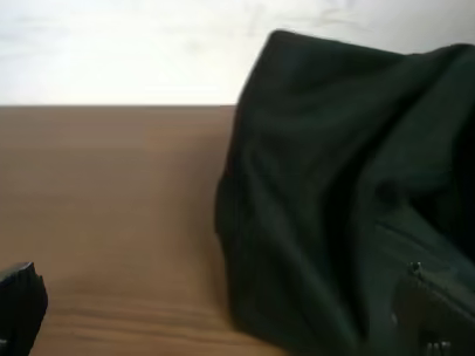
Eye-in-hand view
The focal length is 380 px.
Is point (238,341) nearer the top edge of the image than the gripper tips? No.
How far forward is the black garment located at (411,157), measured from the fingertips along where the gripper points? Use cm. About 13.6 cm.
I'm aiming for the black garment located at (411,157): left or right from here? Right.
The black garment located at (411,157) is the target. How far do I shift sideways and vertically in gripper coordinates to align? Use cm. Right: 11.8 cm, down: 3.2 cm.
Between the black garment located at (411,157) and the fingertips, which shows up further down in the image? The fingertips.
